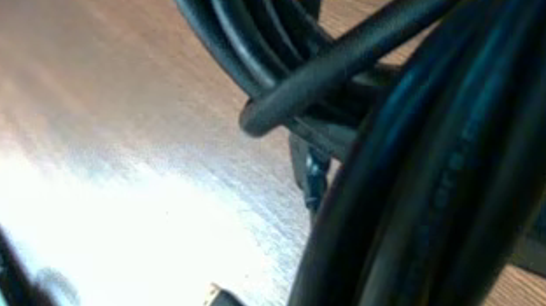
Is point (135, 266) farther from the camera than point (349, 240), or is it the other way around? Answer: Point (135, 266)
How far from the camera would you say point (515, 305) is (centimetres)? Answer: 24.2 cm
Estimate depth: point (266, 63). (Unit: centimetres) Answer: 9.8 cm
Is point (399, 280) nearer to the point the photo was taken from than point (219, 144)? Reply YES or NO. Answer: YES
